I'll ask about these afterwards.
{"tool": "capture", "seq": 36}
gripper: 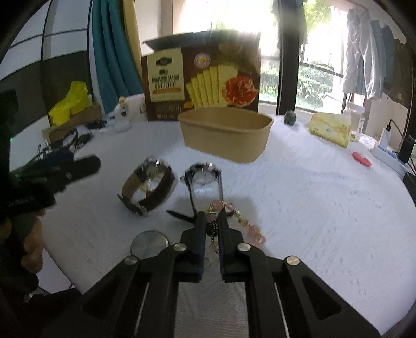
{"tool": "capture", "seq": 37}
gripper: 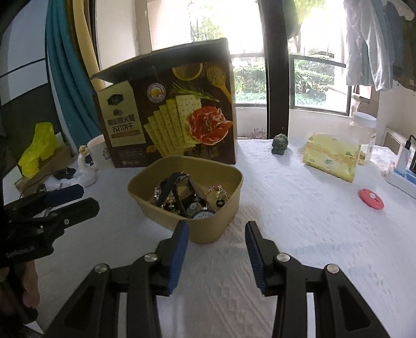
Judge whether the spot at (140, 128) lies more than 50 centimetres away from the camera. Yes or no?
no
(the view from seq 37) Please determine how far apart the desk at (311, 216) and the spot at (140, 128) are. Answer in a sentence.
I'd say 36.6 centimetres.
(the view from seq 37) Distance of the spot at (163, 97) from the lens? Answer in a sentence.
I'd estimate 30.9 centimetres.
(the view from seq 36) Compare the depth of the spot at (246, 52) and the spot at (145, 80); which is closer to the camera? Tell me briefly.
The spot at (246, 52), by the look of it.
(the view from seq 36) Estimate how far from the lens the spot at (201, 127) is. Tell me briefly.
Estimated at 24.3 centimetres.
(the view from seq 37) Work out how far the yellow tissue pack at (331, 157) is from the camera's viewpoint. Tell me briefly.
Estimated at 27.2 centimetres.
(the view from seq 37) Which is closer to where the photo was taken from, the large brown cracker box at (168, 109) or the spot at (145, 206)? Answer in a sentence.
The closer one is the spot at (145, 206).
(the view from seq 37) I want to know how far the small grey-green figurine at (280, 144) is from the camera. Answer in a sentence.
That's 36.4 centimetres.
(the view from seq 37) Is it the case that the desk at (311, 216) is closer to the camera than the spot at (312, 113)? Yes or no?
yes
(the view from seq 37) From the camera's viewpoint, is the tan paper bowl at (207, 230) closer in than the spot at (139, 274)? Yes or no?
no
